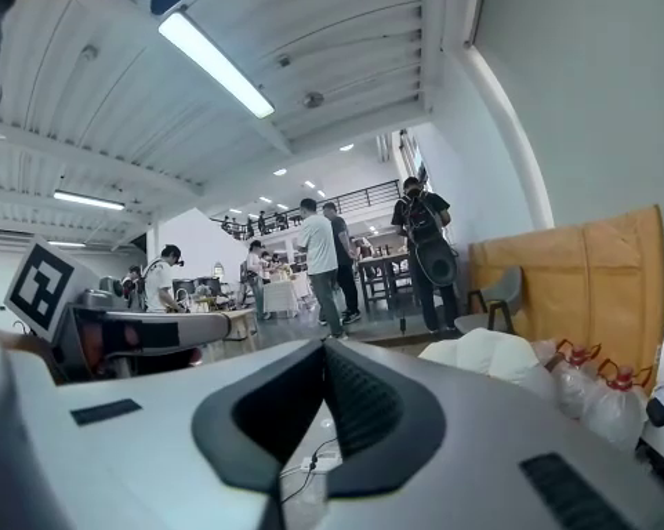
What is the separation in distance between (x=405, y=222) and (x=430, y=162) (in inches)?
65.10

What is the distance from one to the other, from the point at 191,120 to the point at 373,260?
9.756 ft

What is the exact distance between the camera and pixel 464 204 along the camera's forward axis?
208.6 cm

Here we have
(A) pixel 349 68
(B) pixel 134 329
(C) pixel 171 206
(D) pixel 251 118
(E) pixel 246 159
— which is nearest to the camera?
(B) pixel 134 329

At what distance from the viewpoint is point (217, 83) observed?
42.50 inches

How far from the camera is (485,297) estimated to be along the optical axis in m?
1.565

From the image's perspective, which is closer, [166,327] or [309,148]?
[166,327]

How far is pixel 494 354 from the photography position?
2.890 feet

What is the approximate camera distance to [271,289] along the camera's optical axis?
12.321 feet

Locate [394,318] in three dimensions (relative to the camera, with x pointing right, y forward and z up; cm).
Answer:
(80.7, 267.0, -70.1)

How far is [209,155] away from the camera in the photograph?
7.791 feet

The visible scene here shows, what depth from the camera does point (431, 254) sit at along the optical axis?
1975mm

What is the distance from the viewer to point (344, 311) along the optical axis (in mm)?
2908

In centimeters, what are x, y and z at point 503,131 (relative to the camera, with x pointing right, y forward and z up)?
(120.4, 103.0, 87.0)

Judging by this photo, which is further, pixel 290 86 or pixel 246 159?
pixel 246 159

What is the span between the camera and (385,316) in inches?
109.14

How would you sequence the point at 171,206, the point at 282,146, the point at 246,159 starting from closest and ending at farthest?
the point at 282,146 → the point at 246,159 → the point at 171,206

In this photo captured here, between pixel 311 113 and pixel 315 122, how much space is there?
7.05 inches

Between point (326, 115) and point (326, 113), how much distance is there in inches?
1.03

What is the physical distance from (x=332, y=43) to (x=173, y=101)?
160.3 cm

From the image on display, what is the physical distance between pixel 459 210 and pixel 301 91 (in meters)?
2.276

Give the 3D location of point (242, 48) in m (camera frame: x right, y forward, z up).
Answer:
(-0.705, 1.041, 1.697)

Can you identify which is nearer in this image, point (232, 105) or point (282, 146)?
point (232, 105)
